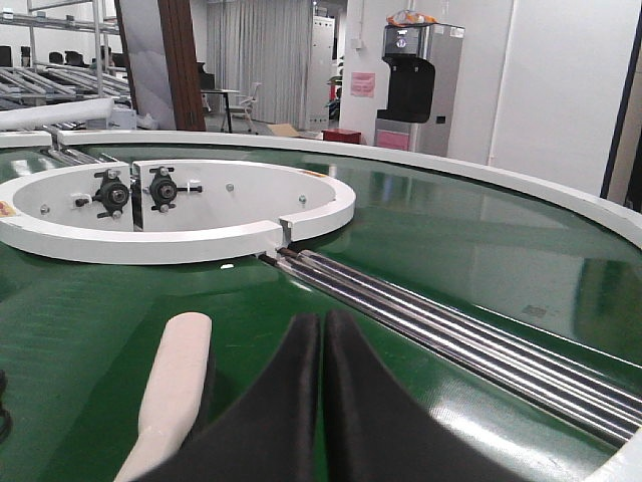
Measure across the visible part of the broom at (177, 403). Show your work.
True span ≈ 4.0 cm
Endpoints: (143, 392), (200, 411)
Span in the image = √((200 − 143)² + (411 − 392)²) = 60 px
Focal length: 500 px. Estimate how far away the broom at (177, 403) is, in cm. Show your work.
Distance = focal length × true span ÷ span in the image = 500 × 4.0 ÷ 60 = 33.3 cm
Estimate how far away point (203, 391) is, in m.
0.352
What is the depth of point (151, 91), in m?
2.208
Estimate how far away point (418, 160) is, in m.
1.509
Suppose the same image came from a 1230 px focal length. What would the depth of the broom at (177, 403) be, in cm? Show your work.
Distance = focal length × true span ÷ span in the image = 1230 × 4.0 ÷ 60 = 82.0 cm
